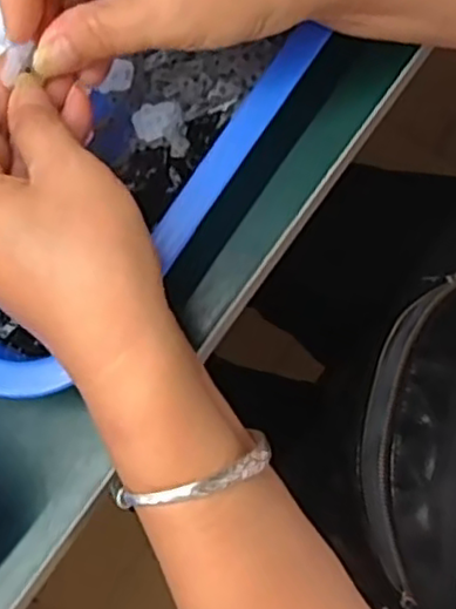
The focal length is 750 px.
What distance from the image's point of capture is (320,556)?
1.012 ft

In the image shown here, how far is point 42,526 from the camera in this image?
33.7 centimetres

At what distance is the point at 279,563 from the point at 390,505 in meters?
0.167

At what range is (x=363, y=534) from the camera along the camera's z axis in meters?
0.455

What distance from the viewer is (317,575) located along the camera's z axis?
294 millimetres

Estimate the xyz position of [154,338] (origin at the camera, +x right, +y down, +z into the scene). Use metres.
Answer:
(-0.026, 0.013, 0.271)

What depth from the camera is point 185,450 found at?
274mm

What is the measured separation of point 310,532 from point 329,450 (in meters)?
0.176

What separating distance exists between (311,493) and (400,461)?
82 mm

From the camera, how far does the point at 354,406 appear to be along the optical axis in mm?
485

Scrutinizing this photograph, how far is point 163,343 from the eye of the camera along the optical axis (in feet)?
0.899

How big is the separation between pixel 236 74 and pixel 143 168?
0.063 m

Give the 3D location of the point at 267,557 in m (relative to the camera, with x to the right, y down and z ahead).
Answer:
(0.015, 0.097, 0.281)

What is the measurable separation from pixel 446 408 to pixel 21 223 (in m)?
0.286

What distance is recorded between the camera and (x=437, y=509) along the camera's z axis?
43.1 centimetres

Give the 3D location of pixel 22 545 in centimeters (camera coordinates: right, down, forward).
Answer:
(-9.1, 10.8, 33.6)

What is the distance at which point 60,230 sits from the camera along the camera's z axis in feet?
0.879

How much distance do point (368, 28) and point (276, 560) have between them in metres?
0.234
